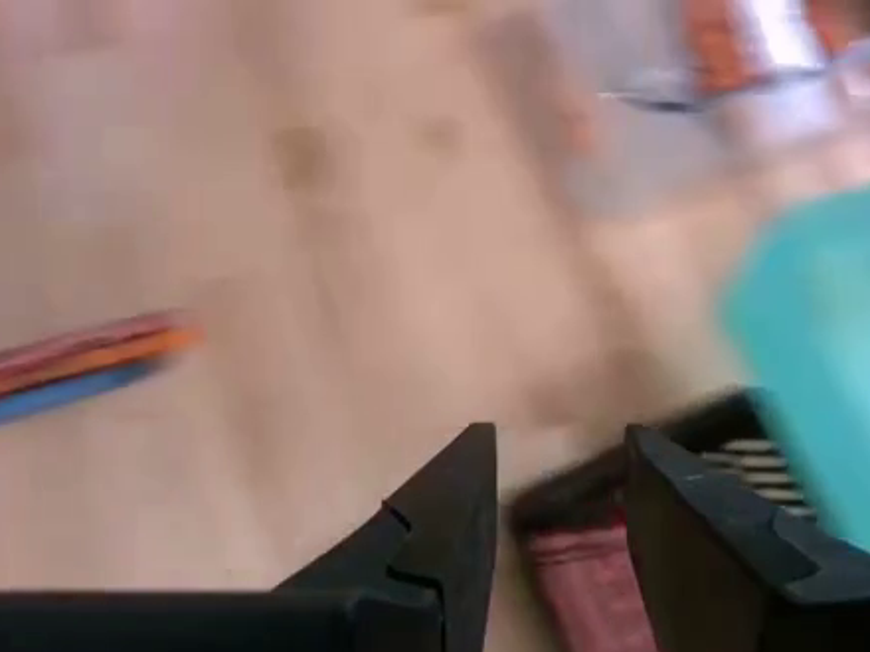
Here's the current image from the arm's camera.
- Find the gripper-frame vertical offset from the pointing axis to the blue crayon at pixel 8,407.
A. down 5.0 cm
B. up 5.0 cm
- A.
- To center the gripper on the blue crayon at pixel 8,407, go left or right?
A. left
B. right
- A.
